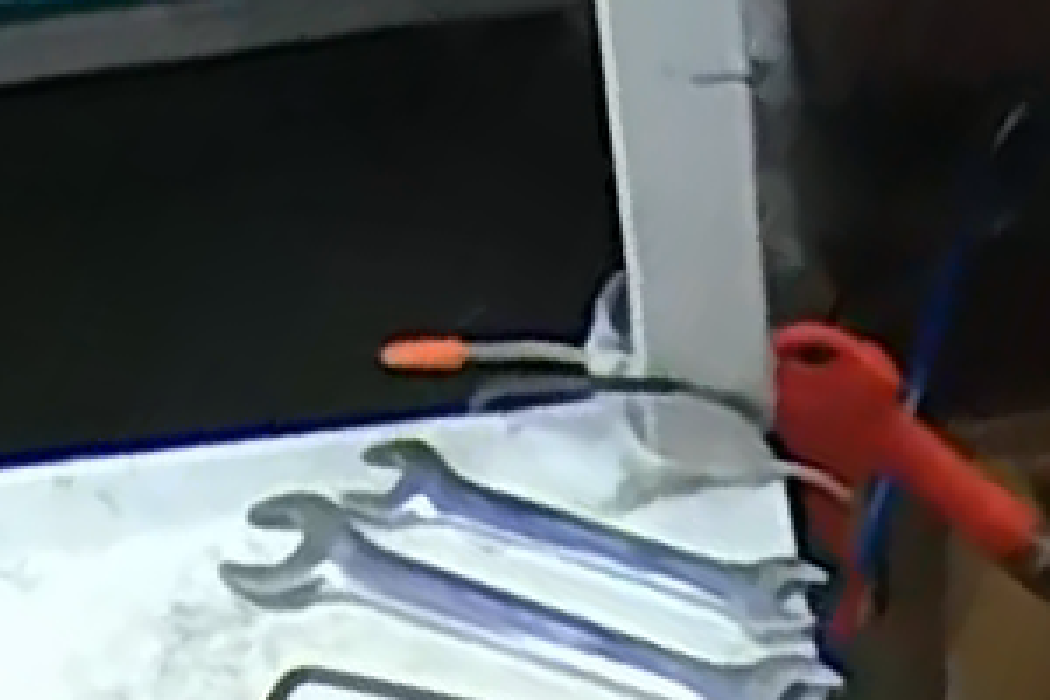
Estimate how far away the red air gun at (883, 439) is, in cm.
81.5
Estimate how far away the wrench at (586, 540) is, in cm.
71.1
